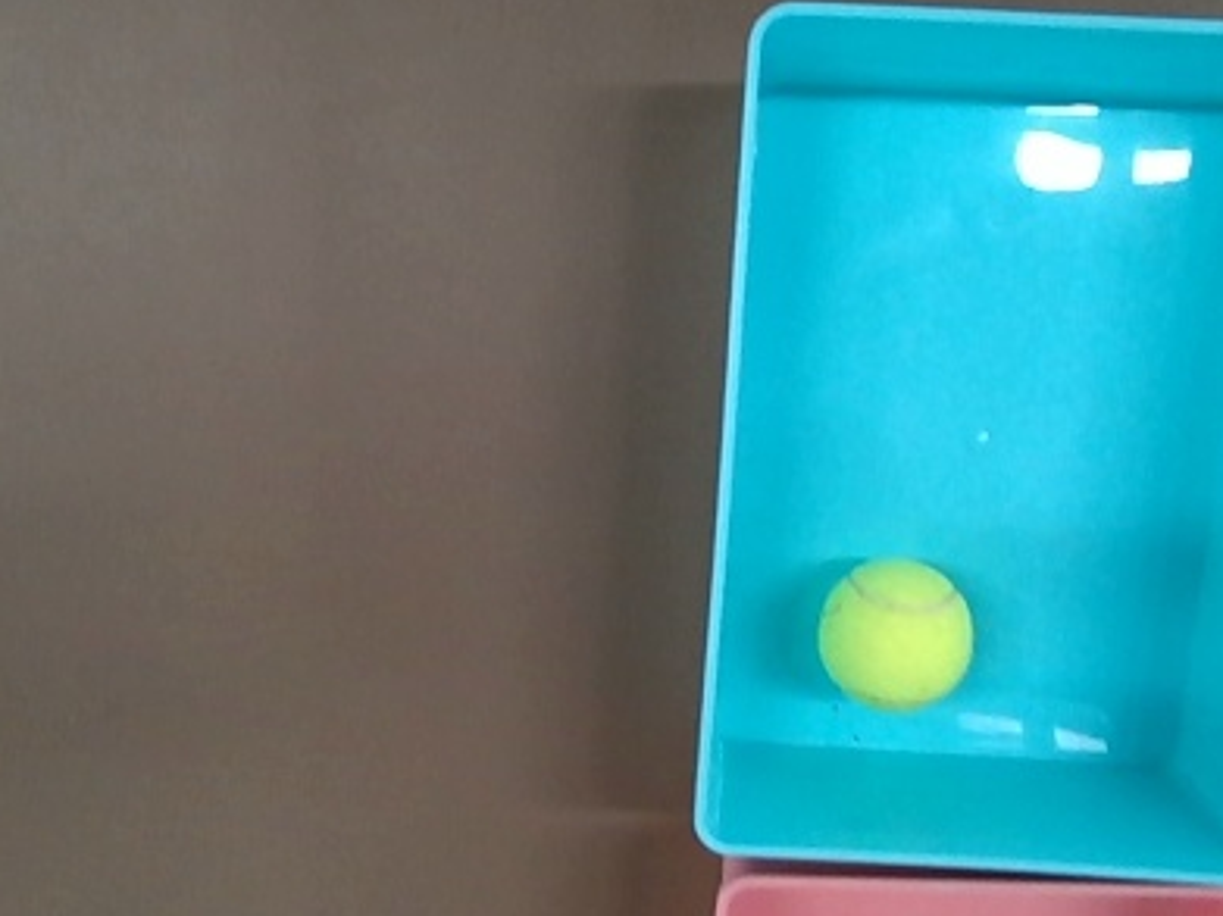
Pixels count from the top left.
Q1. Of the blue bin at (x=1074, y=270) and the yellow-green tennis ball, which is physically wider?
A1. the blue bin

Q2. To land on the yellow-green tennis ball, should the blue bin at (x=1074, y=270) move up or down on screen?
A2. down

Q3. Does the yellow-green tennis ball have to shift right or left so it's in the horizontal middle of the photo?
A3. left

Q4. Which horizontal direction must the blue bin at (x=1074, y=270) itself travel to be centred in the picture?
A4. left

